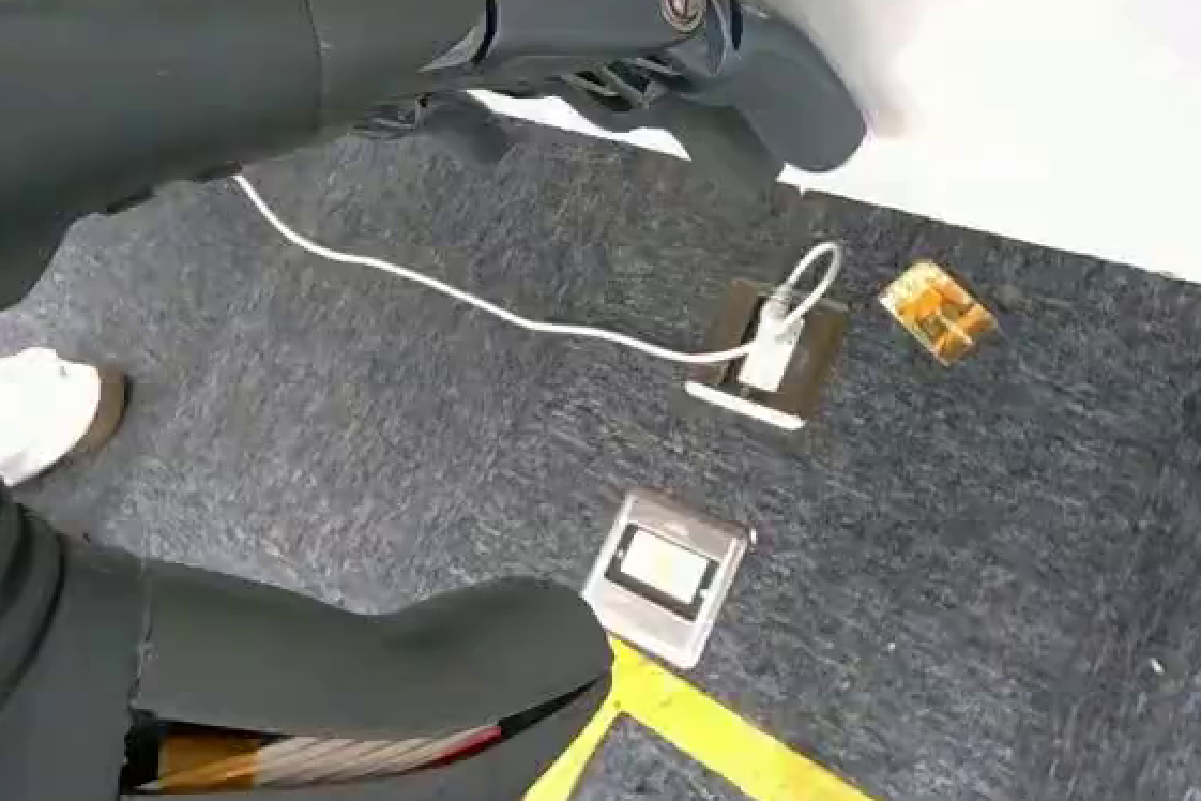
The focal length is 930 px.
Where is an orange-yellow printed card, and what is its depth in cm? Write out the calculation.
Location: (936, 309)
Edge pixels: (901, 274), (972, 345)
Size in pixels = sqrt((972 - 901)^2 + (345 - 274)^2) = 100 px
Actual size: about 6.8 cm
Distance from the camera = focal length * actual size / size in pixels = 930 * 6.8 / 100 = 63.2 cm
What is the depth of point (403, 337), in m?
0.811
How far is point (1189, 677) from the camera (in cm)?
47.9
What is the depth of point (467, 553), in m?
0.693
